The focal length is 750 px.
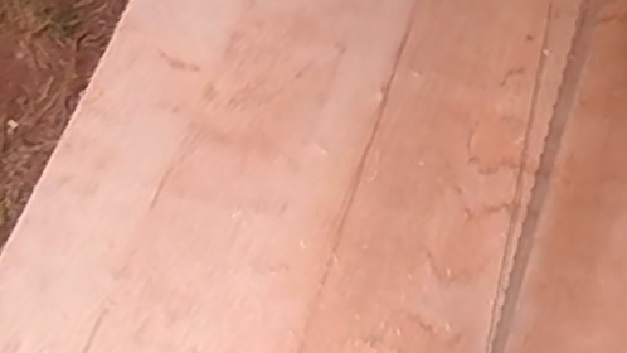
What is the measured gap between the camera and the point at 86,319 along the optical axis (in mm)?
372

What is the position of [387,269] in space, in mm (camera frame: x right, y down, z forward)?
(37, 46, 382)

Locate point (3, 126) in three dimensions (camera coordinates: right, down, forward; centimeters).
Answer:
(-27.3, -4.4, 64.8)

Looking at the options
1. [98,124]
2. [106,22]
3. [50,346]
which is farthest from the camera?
[106,22]

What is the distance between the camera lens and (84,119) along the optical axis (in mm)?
416

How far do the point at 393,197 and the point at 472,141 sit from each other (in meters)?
0.06

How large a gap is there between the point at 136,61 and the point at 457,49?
0.616 feet

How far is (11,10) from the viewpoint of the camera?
0.69m

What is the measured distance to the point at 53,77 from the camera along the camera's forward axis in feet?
2.18

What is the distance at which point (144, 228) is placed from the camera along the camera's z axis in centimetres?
39.0

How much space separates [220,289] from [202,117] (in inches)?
3.87

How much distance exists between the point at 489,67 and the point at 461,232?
4.03 inches

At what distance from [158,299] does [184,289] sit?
1.4 cm

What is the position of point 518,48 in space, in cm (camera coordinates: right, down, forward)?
(11.9, -7.5, 43.4)

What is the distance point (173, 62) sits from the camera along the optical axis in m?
0.43

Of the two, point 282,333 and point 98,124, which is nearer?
point 282,333

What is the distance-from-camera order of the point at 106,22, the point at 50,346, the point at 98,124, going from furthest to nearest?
the point at 106,22
the point at 98,124
the point at 50,346

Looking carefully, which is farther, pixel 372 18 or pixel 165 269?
pixel 372 18

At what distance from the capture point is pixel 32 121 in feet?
2.13

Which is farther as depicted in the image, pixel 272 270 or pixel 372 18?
pixel 372 18

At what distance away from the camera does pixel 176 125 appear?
0.41 m

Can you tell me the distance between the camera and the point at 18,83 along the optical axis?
664 mm

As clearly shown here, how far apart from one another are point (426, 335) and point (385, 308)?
23 mm
